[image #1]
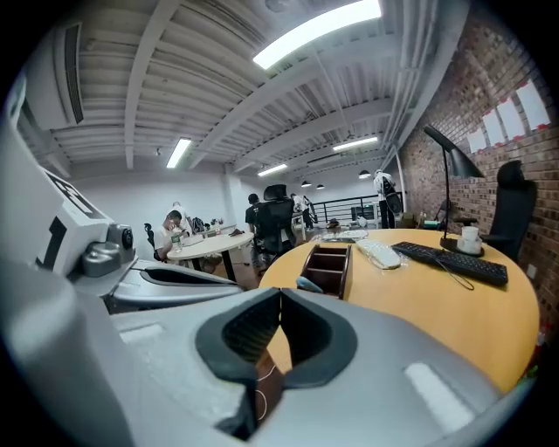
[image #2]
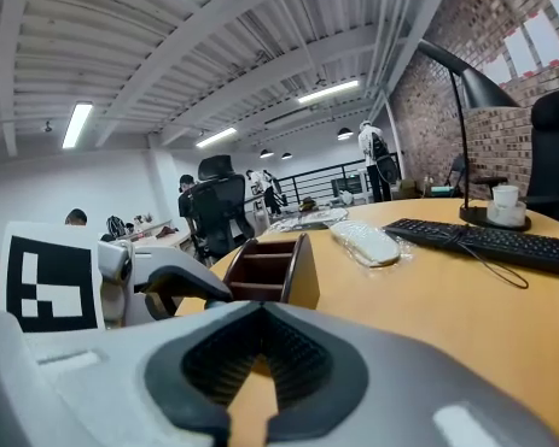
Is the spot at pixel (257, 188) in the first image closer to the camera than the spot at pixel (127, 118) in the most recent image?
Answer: no
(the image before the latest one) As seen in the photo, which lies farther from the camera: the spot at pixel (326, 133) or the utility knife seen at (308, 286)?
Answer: spot at pixel (326, 133)
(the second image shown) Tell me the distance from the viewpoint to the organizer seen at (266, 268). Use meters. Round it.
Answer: 0.3
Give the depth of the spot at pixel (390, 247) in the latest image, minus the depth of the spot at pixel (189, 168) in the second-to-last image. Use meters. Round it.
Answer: -3.0
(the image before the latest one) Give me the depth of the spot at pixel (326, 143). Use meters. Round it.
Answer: 4.1
